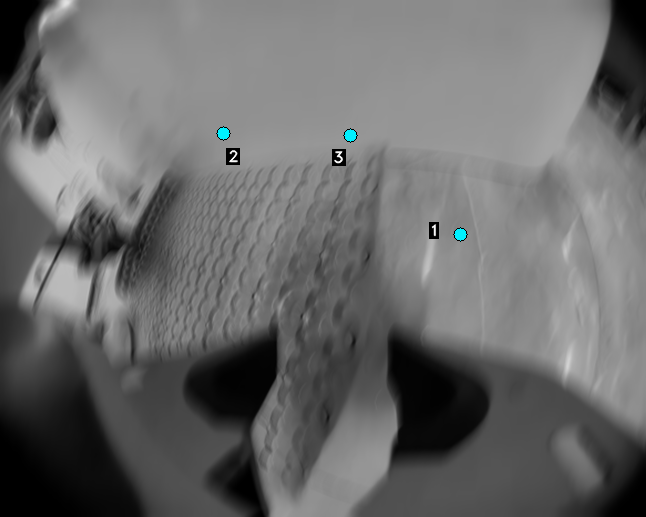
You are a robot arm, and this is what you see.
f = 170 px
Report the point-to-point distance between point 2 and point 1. Roughly 0.315 metres.
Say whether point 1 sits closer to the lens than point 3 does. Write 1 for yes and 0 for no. 1
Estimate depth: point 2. It's about 0.190 metres away.
